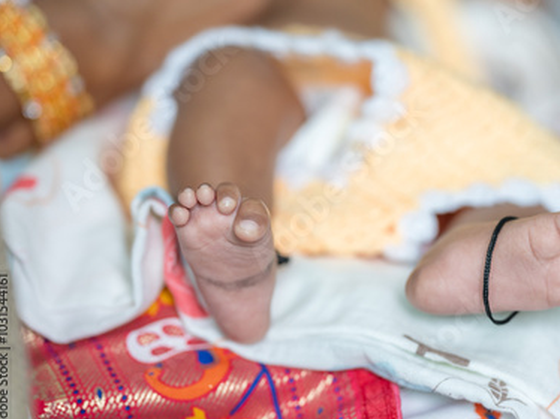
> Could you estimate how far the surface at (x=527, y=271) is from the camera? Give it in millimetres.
Roughly 422mm.
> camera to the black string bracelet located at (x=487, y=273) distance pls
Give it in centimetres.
I'd say 42.5cm.
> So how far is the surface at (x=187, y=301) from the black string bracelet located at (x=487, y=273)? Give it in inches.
About 4.4in.
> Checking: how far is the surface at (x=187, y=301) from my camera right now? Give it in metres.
I'd estimate 0.447m.
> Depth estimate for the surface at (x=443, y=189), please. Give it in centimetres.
Close to 50.2cm.
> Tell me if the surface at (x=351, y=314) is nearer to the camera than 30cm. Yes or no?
no
